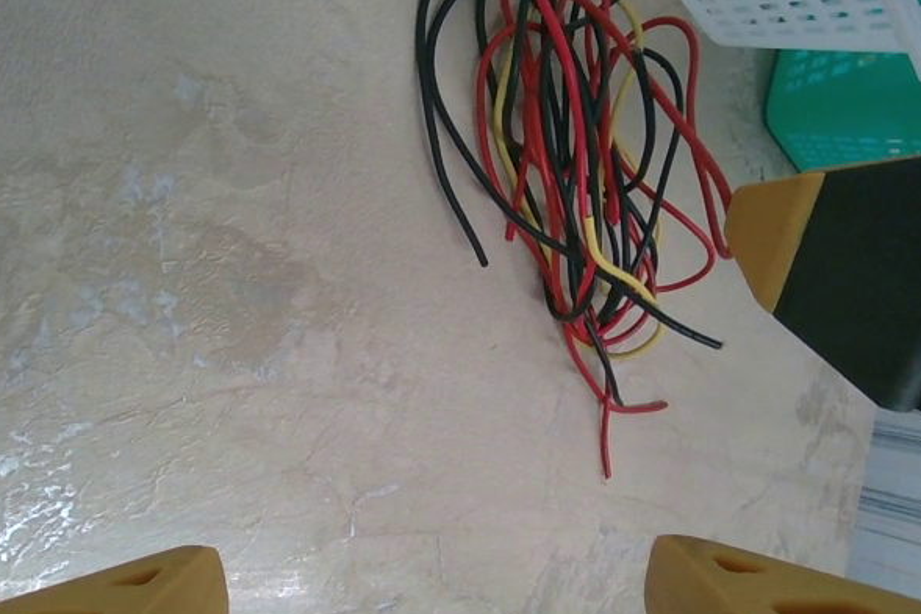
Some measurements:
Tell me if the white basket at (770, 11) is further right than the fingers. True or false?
true
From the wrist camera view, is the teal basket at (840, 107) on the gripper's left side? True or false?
false
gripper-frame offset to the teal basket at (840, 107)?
right by 9.5 in, then up by 1.6 in, then forward by 12.4 in
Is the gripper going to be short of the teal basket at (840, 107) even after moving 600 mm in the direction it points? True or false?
false
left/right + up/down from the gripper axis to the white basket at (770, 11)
right by 6.4 in, then up by 3.5 in
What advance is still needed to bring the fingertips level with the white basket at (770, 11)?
~10.3 in
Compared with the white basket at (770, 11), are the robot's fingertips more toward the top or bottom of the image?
bottom
